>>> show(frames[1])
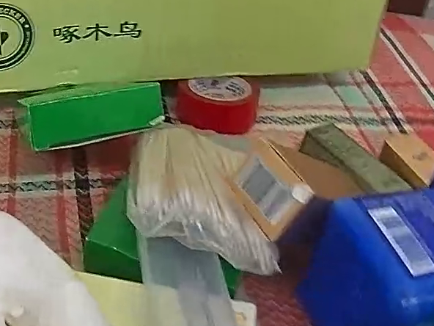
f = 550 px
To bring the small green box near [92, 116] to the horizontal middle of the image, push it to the right.
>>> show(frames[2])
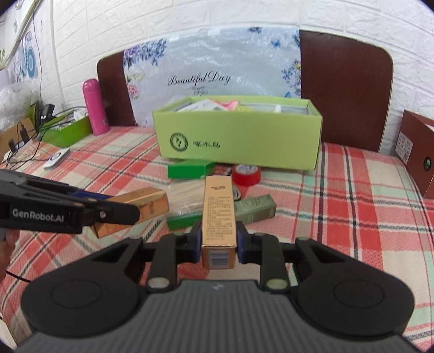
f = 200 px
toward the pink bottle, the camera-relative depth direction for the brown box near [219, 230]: farther
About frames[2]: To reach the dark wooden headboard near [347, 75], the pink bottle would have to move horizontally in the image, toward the right.
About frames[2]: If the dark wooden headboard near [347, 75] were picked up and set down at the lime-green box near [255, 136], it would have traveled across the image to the left.
